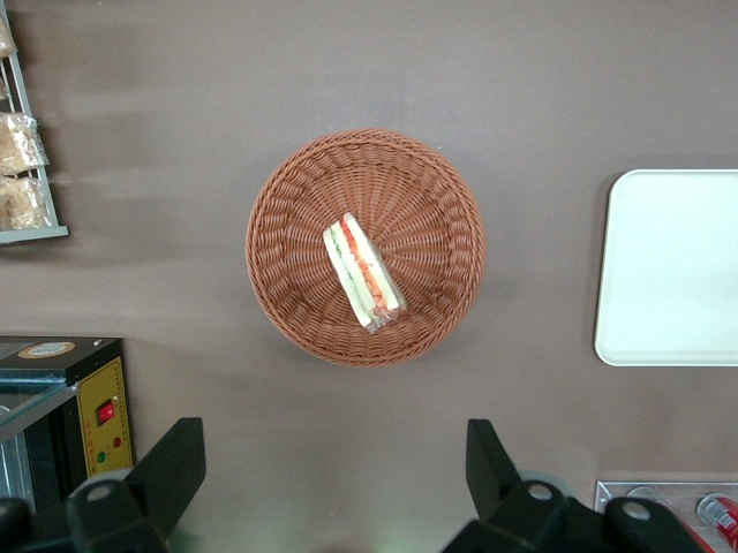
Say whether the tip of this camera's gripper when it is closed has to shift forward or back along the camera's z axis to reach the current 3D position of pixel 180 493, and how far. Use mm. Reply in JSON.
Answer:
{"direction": "back", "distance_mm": 33}

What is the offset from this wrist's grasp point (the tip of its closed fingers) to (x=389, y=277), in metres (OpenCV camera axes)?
(0.032, -0.059, 0.363)

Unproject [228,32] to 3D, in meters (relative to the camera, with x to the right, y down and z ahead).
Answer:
(-0.179, -0.312, 0.554)

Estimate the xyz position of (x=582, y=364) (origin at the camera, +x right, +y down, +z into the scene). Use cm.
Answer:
(29.8, 11.6, 62.9)

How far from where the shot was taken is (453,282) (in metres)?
0.574

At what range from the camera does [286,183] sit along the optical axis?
0.547 metres

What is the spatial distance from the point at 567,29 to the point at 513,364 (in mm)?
437

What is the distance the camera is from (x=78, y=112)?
577 mm

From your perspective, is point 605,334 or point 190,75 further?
point 605,334

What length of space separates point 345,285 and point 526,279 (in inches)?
10.11

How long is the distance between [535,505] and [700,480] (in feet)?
2.495

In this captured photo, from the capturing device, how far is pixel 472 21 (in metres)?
0.545

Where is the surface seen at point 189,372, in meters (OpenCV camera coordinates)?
(-0.265, 0.131, 0.646)

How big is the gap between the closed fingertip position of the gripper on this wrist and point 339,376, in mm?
487

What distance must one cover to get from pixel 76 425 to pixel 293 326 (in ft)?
0.930

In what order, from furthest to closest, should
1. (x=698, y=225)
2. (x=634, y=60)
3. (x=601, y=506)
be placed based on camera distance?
(x=601, y=506)
(x=698, y=225)
(x=634, y=60)

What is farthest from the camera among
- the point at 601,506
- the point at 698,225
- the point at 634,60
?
the point at 601,506

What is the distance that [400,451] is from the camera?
0.664 metres

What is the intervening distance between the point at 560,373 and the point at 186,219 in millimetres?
563

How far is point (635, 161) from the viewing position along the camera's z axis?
1.877 ft

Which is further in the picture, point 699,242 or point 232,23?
point 699,242

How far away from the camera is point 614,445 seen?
0.653 meters

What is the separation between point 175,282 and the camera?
620 mm

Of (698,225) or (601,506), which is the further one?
(601,506)

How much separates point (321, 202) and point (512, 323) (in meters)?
0.309

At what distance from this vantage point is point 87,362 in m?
0.555

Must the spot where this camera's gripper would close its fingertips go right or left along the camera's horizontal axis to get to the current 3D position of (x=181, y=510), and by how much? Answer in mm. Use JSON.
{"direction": "left", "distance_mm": 45}
